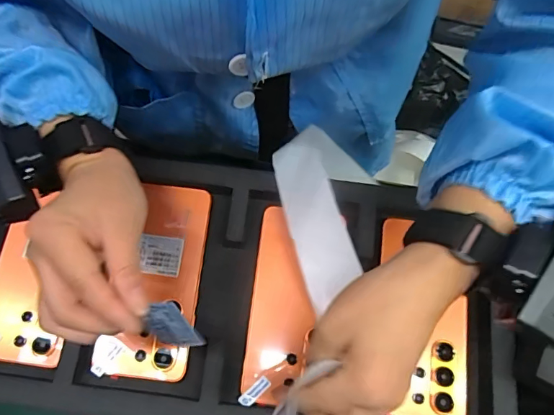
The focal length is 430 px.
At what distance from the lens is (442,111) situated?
75.6cm

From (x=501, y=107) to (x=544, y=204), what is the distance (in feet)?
0.193

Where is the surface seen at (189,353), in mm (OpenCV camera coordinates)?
(-74, 123, 351)

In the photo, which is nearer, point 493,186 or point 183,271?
point 493,186

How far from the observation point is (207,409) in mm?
327

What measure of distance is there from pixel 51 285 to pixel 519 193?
263 mm

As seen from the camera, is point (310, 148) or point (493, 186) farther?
point (310, 148)

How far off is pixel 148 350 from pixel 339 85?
287 millimetres

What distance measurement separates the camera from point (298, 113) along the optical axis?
0.420 meters

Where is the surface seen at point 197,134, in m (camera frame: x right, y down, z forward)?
(-0.082, -0.074, 0.448)

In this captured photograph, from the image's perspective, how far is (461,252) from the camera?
239mm

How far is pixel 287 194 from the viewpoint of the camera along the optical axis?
14.93 inches

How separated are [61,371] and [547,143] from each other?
1.177ft

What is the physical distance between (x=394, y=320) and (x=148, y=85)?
0.311m

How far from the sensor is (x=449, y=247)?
9.48 inches

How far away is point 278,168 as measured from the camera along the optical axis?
15.85 inches

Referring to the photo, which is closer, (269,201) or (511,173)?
(511,173)

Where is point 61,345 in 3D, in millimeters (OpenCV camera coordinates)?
(-177, 114, 339)

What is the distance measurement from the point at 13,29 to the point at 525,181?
1.050 ft

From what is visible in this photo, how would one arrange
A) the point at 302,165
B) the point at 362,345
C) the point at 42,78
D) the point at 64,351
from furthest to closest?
the point at 302,165 > the point at 64,351 > the point at 42,78 > the point at 362,345

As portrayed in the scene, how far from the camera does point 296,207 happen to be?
0.368 metres

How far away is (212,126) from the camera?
0.428 meters

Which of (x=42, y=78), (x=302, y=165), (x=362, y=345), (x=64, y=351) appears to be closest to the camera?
(x=362, y=345)
